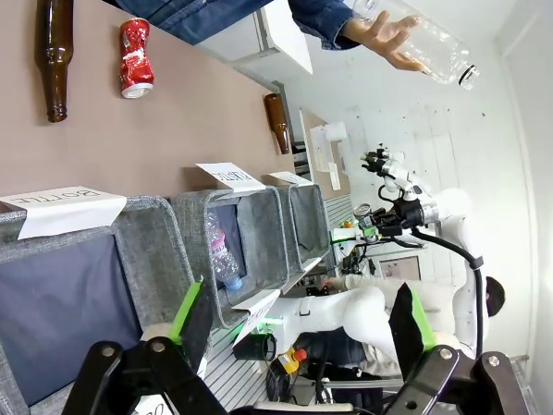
In camera coordinates, pixel (130, 313) has a depth of 43.2 cm.
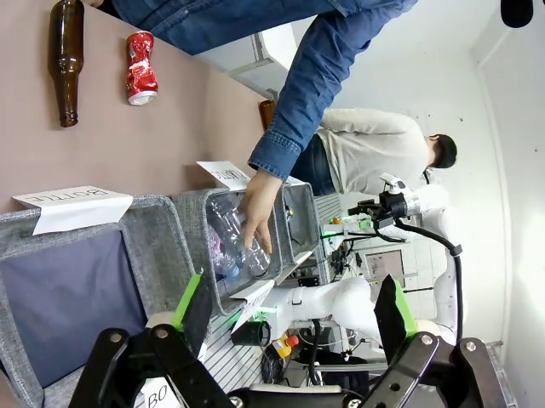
In camera coordinates, pixel (282, 319) has a depth of 101.2 cm.
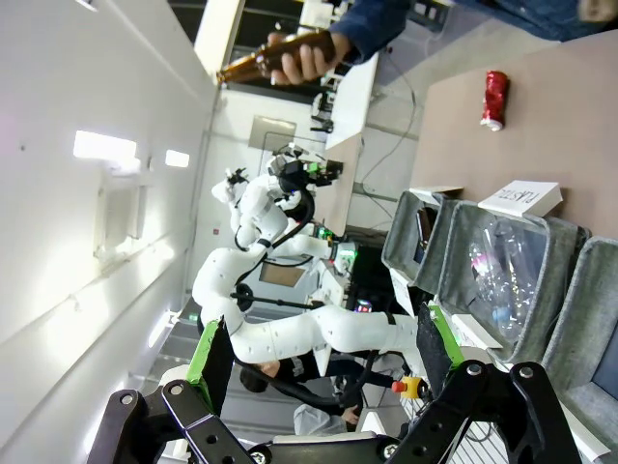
In camera coordinates, pixel (70, 47) has a depth of 150.0 cm.
